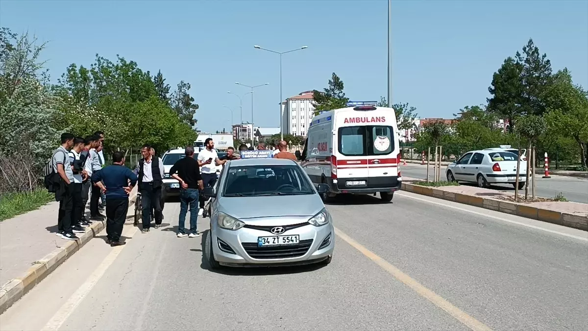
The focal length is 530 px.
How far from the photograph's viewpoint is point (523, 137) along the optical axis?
1400cm

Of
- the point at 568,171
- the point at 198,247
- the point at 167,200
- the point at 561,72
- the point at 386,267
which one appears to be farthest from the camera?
the point at 561,72

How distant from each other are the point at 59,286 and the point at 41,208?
313 inches

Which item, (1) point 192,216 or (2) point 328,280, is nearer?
(2) point 328,280

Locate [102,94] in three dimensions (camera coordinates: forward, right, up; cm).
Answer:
(4753, -1721, 635)

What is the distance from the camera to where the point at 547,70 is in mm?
65938

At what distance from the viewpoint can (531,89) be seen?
6600cm

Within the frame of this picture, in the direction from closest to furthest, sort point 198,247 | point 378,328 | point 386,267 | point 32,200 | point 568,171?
point 378,328 → point 386,267 → point 198,247 → point 32,200 → point 568,171

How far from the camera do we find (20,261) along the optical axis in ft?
25.1

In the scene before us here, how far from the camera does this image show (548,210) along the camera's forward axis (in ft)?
38.7

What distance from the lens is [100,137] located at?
1150cm

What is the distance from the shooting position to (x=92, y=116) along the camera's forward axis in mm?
28156

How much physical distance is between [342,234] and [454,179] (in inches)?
552

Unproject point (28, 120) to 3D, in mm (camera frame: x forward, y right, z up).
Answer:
(17453, -8764, 1473)

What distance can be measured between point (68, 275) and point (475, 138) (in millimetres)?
46915

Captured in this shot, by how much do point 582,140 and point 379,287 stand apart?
1167 inches

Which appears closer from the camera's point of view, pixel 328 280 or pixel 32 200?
pixel 328 280

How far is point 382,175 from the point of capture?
15203 millimetres

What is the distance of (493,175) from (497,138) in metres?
29.1

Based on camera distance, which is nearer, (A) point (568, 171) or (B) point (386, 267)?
(B) point (386, 267)

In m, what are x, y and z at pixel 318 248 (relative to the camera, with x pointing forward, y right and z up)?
(7.04, 0.32, -1.11)

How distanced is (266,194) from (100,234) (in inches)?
192

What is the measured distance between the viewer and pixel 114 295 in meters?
6.33
